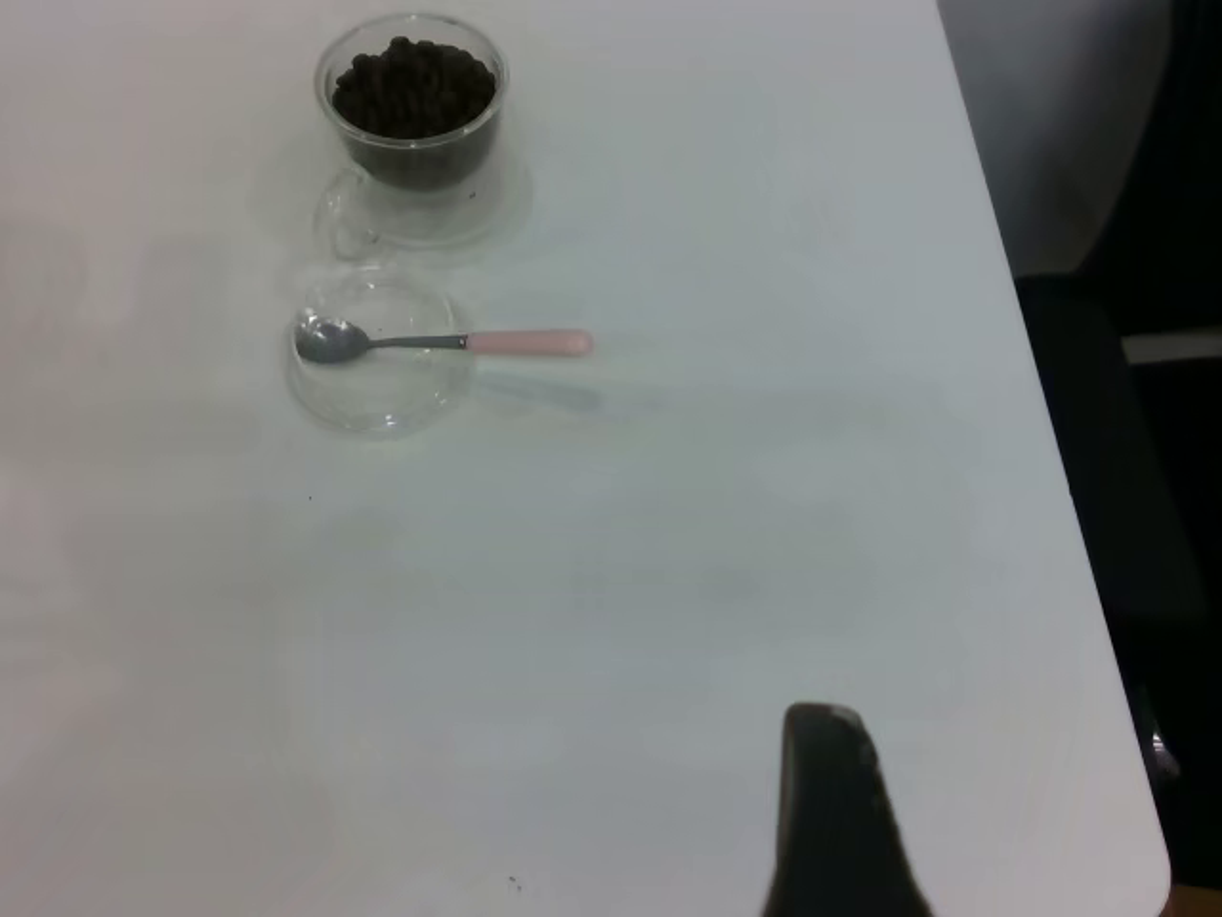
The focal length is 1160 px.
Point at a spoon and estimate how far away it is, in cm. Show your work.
Location: (325, 339)
Edge pixels: (294, 338), (586, 353)
Size in the image = sqrt((586 - 294)^2 + (353 - 338)^2) = 292 px
Real size ≈ 13.5 cm
Distance = focal length * real size / size in the image = 1160 * 13.5 / 292 = 53.6 cm
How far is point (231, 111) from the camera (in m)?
0.606
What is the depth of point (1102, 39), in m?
0.929
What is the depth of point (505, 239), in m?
0.577
